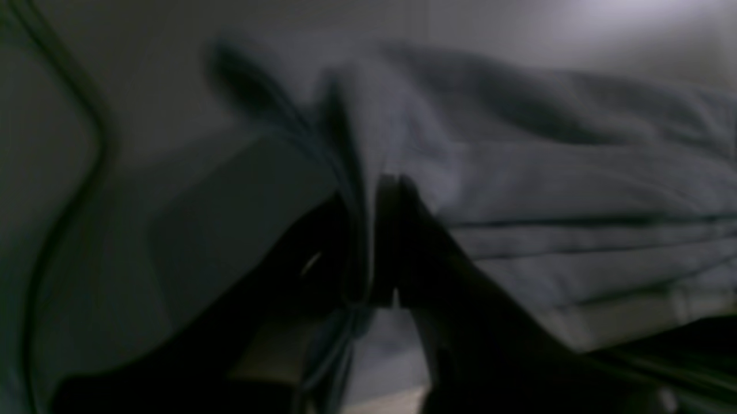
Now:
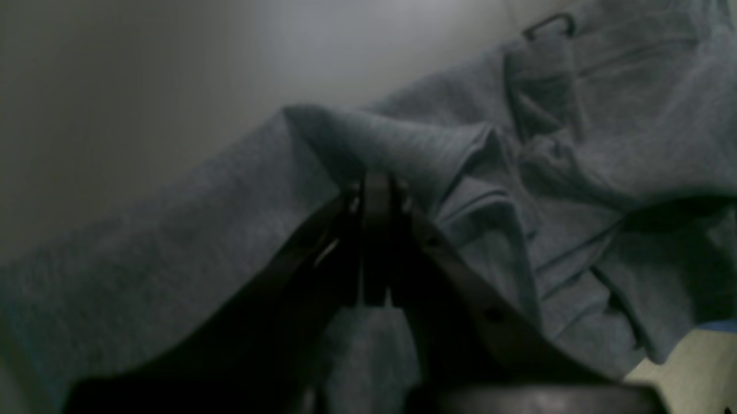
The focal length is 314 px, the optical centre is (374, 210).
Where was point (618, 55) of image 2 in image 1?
out of view
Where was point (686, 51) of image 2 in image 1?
out of view
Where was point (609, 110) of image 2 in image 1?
out of view
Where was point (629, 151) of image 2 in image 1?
out of view
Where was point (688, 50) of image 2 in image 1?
out of view
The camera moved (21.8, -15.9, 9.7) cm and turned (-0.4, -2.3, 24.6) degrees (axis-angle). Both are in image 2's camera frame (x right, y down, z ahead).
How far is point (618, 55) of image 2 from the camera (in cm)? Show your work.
Same point in image 1: out of view, so can't triangulate
Estimated depth ≈ 18.0 cm
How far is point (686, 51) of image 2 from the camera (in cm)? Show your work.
Same point in image 1: out of view, so can't triangulate
Estimated depth ≈ 18.8 cm
